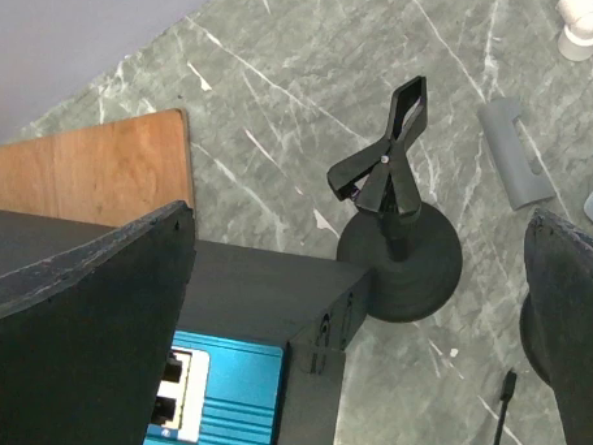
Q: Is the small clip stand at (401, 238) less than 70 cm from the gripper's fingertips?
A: yes
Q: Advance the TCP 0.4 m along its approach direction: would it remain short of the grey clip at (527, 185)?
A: no
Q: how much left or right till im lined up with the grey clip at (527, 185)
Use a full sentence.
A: I need to move sideways to line up with the grey clip at (527, 185), and the move is 133 mm to the right.
